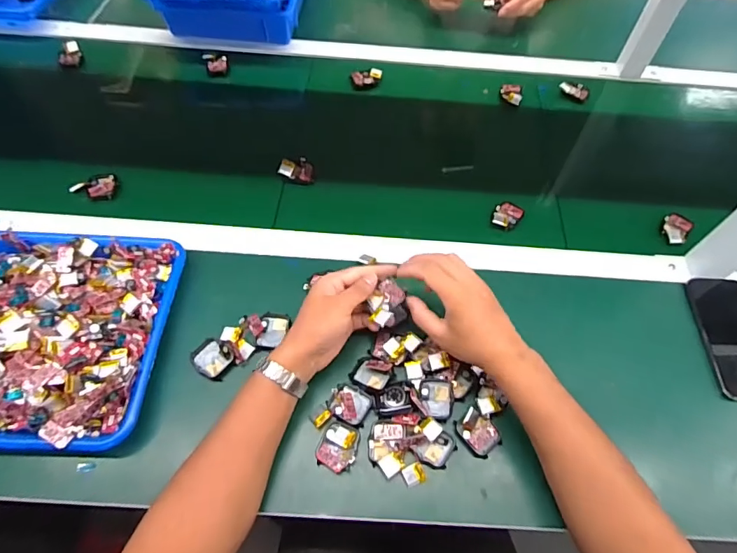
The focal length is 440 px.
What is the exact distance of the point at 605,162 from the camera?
3.038 feet

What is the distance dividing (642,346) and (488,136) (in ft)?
2.688

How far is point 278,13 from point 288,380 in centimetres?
62.5

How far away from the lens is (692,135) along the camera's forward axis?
2.622 feet

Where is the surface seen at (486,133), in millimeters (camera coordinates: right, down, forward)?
(329, -397, 1199)

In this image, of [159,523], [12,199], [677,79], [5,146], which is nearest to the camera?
[159,523]

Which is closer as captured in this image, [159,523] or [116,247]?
[159,523]

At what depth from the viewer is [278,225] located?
62.3 cm

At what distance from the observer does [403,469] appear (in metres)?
0.446

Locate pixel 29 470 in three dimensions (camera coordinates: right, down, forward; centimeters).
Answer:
(-33.5, 19.3, 45.8)

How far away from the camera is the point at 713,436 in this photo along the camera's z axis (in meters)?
0.467

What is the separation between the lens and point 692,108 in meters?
0.778

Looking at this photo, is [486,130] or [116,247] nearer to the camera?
[116,247]

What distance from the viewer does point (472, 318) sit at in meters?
0.412

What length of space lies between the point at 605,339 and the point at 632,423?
0.349ft

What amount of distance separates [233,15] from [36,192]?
19.21 inches

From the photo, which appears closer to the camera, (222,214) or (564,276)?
(564,276)

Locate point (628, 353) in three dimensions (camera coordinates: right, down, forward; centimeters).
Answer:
(33.3, 9.9, 54.1)

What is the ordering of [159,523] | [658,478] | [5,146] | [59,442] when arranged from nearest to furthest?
[159,523] → [59,442] → [658,478] → [5,146]

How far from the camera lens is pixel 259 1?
0.727m

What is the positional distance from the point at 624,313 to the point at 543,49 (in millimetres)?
765

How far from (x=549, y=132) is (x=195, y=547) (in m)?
1.130

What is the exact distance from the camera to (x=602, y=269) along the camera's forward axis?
1.831ft
